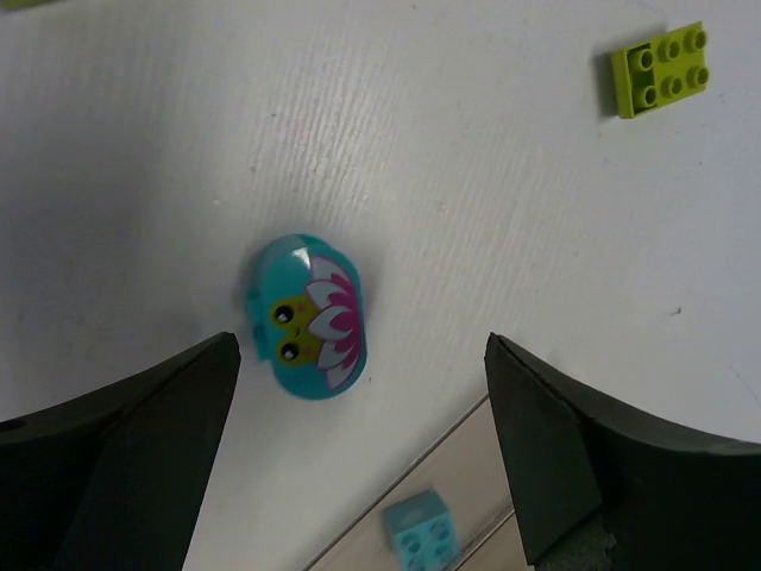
For alignment with the cyan square studded brick at (419, 524), what lateral step should the arm take? Answer in cm.
2.6 centimetres right.
what depth is the cyan square studded brick at (419, 524) at
Answer in cm.
23.5 centimetres.
